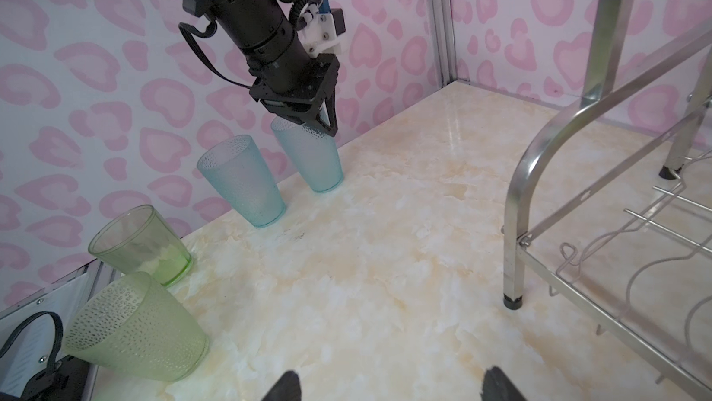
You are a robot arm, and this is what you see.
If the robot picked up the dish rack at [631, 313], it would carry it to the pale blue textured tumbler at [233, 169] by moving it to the left in the frame.
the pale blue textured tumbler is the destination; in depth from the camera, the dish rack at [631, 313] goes farther
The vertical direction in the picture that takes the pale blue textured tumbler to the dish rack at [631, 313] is down.
